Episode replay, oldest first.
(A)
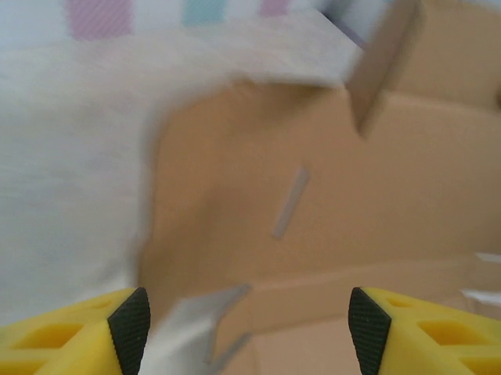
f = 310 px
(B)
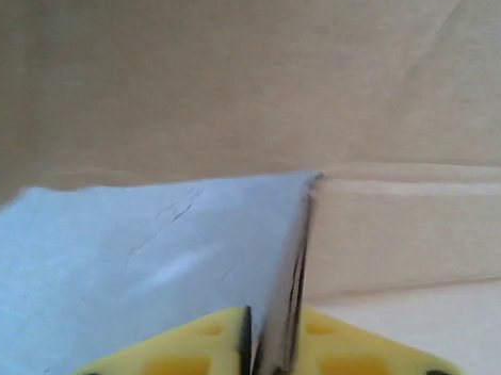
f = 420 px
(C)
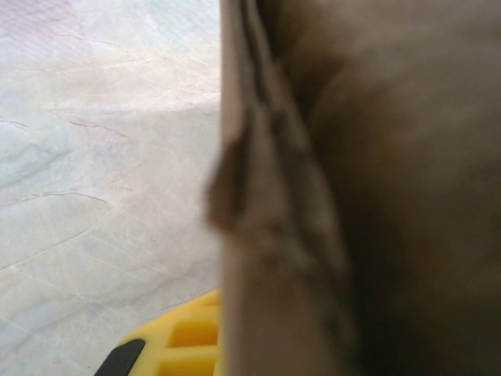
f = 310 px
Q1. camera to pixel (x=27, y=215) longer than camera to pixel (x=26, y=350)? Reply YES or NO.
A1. YES

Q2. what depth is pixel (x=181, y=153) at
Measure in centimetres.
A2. Close to 21.7 cm.

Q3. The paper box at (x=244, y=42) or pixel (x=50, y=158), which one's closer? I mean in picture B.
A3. Pixel (x=50, y=158) is closer to the camera.

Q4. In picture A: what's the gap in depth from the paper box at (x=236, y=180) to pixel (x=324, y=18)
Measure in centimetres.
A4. Estimated 52.7 cm.

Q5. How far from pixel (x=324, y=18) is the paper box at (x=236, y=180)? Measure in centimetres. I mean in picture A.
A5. They're about 67.7 cm apart.

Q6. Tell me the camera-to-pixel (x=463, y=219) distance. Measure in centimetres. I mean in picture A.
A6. 27.6 cm or so.

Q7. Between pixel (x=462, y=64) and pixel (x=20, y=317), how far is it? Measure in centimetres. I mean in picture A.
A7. Estimated: 34.4 cm.

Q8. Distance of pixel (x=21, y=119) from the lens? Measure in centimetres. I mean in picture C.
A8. 23.6 cm, roughly.

